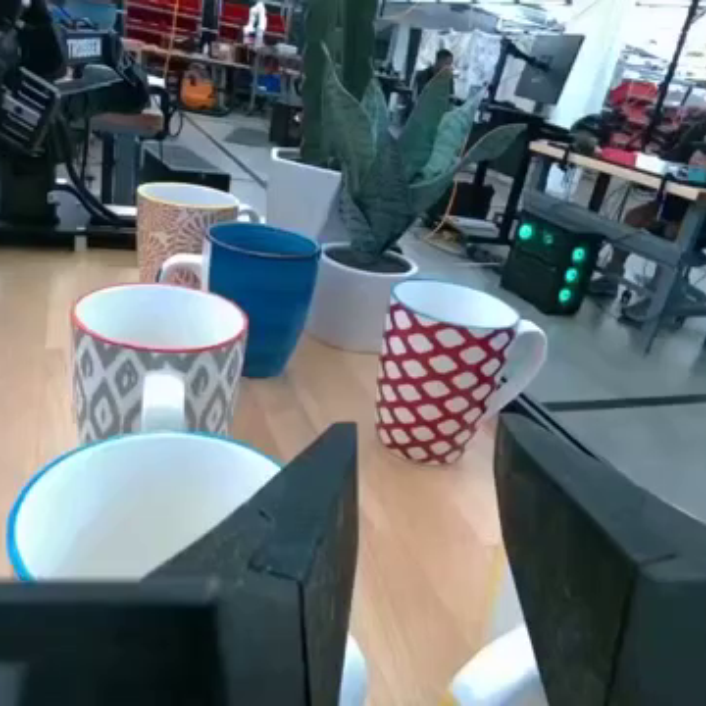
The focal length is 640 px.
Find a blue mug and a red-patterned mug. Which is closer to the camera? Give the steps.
Blue mug: pixel (255, 265), depth ≈ 44.6 cm
Red-patterned mug: pixel (457, 332), depth ≈ 37.3 cm
Comparison: 37.3 < 44.6
Closer to the camera: red-patterned mug
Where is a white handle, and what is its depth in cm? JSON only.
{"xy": [526, 352], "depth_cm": 43.0}
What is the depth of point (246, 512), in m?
0.07
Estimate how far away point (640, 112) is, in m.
3.85
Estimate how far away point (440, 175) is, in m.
0.54
